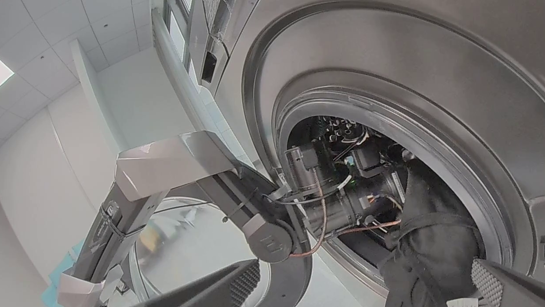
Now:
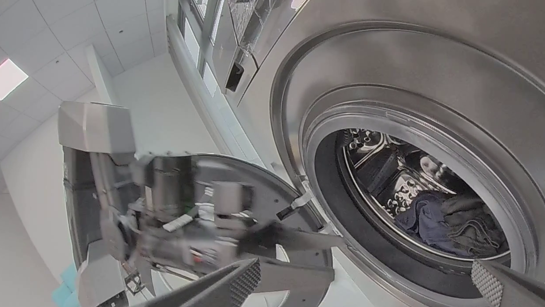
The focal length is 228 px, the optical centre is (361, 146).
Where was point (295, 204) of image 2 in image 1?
[271, 197]
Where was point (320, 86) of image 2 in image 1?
[288, 72]
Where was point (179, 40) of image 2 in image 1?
[164, 33]
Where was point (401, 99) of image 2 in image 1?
[368, 84]
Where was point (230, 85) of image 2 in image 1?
[206, 76]
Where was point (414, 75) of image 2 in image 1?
[380, 58]
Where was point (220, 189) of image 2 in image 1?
moved
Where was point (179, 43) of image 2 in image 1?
[164, 37]
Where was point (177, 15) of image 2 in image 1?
[162, 8]
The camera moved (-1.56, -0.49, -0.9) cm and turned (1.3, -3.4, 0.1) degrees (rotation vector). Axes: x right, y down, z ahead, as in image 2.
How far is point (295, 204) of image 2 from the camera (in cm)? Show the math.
Match in image 1: (271, 197)
Lens distortion: small
Without the rotation = (271, 197) rotated by (-1.3, 3.4, -0.1) degrees = (286, 201)
Disparity in x = 286 - 295 = -9 px, too small to triangulate
Depth: about 39.2 cm
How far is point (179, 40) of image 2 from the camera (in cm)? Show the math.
Match in image 1: (164, 33)
Lens distortion: too large to triangulate
Depth: about 266.7 cm
